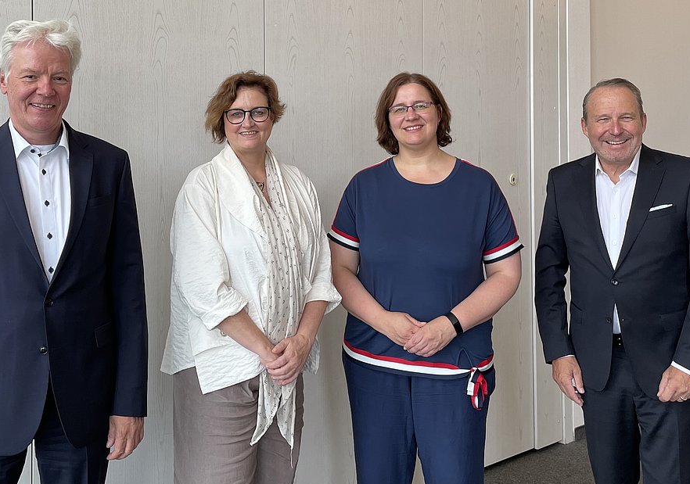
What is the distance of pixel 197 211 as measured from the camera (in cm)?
219

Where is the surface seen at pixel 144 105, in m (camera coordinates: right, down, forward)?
(-0.72, -0.49, 2.63)

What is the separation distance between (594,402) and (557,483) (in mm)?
1463

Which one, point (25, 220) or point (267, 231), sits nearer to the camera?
point (25, 220)

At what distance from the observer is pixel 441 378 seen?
2.43 m

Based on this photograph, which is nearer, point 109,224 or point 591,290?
point 109,224

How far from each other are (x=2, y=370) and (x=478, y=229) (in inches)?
59.0

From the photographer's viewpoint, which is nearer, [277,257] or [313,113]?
[277,257]

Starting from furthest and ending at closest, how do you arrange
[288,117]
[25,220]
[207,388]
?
1. [288,117]
2. [207,388]
3. [25,220]

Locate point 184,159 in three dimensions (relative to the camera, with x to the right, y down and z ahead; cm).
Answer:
(-60, -31, 274)

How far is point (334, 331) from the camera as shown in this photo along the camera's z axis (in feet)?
10.8

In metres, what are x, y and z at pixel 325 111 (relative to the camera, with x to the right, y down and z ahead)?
(-0.08, -0.56, 3.19)

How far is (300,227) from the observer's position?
94.2 inches

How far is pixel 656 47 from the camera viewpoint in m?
5.21

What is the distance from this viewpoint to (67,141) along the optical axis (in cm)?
194

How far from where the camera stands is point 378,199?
8.29 ft

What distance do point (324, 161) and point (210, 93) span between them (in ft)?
2.03

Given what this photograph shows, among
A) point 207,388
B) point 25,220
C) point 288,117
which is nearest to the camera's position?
point 25,220

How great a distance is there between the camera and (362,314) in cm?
246

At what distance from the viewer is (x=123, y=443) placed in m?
2.01

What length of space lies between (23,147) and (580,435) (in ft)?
12.2

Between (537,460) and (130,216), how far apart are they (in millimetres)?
2928

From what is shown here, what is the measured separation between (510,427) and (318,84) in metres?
2.17
